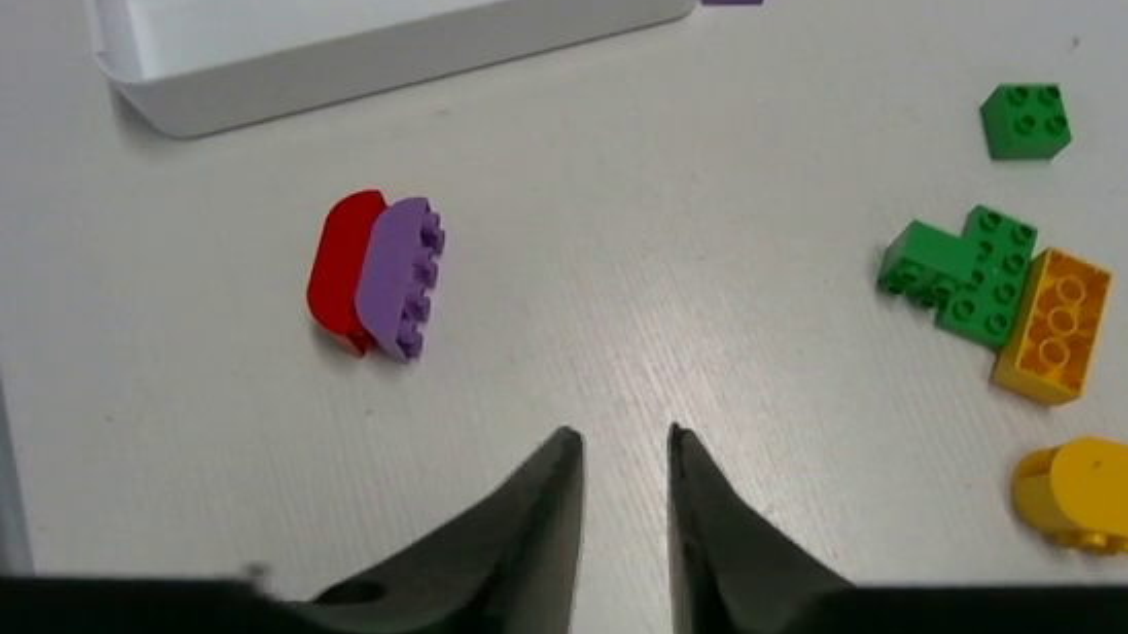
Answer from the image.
Would a person carrying the small green brick at pixel (1026, 128) over to the purple lego at pixel (400, 272) have to move it toward the right or the left side of the photo? Answer: left
Given a maximum jaw aperture of 2 centimetres, is the small green brick at pixel (1026, 128) narrow enough to be grasped between the jaws? True or false? Answer: False
The green lego at pixel (980, 309) is the target. Which way does the purple lego at pixel (400, 272) have to move in the image to reach it, right or left? Answer: right
Does the green lego at pixel (980, 309) need to move down or up in the image so that it reaches the small green brick at pixel (1026, 128)? Answer: up
Picture-wise, does getting the purple lego at pixel (400, 272) to the small green brick at pixel (1026, 128) require moving it down or up? Answer: up
